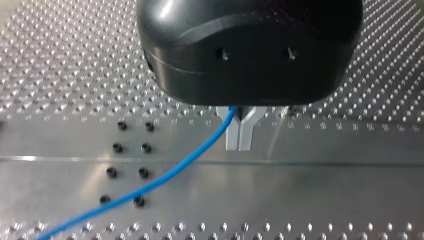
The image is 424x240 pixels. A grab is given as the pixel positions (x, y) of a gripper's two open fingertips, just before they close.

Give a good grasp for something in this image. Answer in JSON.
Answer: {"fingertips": [[169, 161], [190, 179]]}

